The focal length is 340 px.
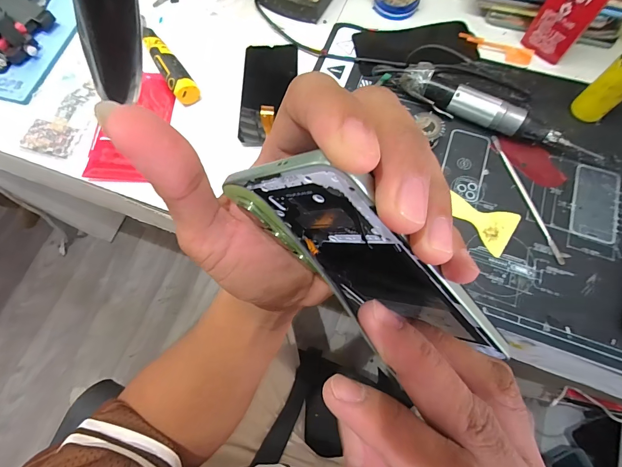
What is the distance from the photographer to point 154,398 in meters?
0.26

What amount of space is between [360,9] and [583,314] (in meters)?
0.46

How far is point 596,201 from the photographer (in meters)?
0.37

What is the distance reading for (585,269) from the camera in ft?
1.13

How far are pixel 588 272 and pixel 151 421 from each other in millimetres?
428

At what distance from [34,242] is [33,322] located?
0.29 m

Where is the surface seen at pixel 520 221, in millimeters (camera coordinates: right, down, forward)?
(225, -13, 363)

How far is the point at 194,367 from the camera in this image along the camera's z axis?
25.0 cm

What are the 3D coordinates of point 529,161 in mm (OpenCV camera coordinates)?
(250, -82, 386)

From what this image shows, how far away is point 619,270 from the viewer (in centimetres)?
34.1

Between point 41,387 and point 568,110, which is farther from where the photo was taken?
point 41,387

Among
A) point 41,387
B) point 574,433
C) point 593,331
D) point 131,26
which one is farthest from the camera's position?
point 41,387

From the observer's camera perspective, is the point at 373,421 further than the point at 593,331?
No

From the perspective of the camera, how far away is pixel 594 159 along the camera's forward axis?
1.246 feet

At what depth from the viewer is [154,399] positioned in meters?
0.26

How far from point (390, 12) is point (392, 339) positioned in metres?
0.49

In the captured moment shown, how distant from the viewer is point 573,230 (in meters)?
0.36

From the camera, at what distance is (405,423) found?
0.11 meters

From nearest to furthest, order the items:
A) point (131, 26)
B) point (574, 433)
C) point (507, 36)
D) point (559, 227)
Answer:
point (131, 26) < point (559, 227) < point (507, 36) < point (574, 433)

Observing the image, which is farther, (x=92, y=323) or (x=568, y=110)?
(x=92, y=323)

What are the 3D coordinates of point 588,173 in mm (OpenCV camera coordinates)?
(310, -67, 377)

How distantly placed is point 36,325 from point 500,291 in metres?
1.37

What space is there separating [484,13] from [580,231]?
1.024ft
